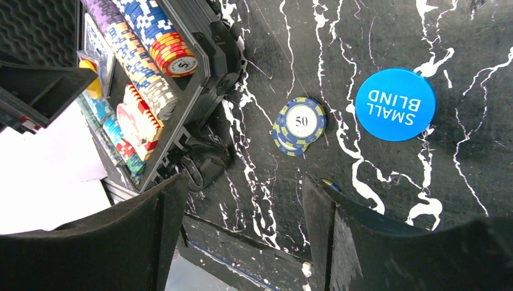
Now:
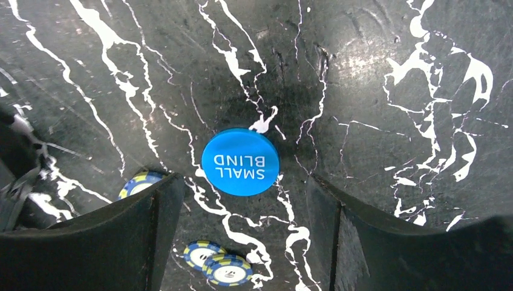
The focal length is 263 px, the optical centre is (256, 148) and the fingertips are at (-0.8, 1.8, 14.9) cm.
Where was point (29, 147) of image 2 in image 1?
[239, 61]
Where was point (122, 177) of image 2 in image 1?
[286, 99]
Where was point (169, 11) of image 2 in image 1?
out of view
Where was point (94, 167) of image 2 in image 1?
[270, 86]
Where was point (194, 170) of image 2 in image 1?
[346, 105]
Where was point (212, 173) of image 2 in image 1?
[361, 108]
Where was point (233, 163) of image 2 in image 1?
[385, 102]
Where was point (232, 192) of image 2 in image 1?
[374, 133]
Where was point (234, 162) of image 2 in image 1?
[387, 101]
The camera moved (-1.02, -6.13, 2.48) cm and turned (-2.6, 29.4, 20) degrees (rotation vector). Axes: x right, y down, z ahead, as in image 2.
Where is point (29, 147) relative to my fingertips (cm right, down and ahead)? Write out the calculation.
Match in image 1: (239, 61)
Lens distortion: small
With the camera's turn undone = (239, 61) rotated by (2.6, -29.4, -20) degrees = (43, 67)
Shift in y = 67 - 147 = -80 px
Pixels from centre = 67 - 148 = -81 px
Depth = (focal length * move down - pixels from centre * move ahead) / shift = (263 * (-6.13) - (-81) * 2.48) / (-80) = (-1612.19 - (-200.88)) / (-80) = -1411.31 / (-80) = 17.6 cm
Right of the camera ≈ -15.5 cm
Down from the camera ≈ 0.0 cm
Offset = (right, down, depth) - fingertips = (-15.5, 0.0, 17.6) - (-0.8, 1.8, 14.9) = (-14.7, -1.8, 2.7) cm
Between the fingers? no
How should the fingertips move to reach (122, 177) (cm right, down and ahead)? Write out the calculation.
Match in image 1: (286, 99)
Lens distortion: small
With the camera's turn undone = (286, 99) rotated by (2.6, -29.4, -20) degrees = (123, 99)
Shift in y = 99 - 177 = -78 px
Pixels from centre = 99 - 148 = -49 px
Depth = (focal length * move down - pixels from centre * move ahead) / shift = (263 * (-6.13) - (-49) * 2.48) / (-78) = (-1612.19 - (-121.52)) / (-78) = -1490.67 / (-78) = 19.1 cm
Right of the camera = (x - centre x) * depth / focal length = (122 - 256) * 19.1 / 263 = -9.7 cm
Down from the camera = (y - centre y) * depth / focal length = (177 - 148) * 19.1 / 263 = 2.1 cm
Offset = (right, down, depth) - fingertips = (-9.7, 2.1, 19.1) - (-0.8, 1.8, 14.9) = (-8.9, 0.3, 4.2) cm
Between the fingers? no
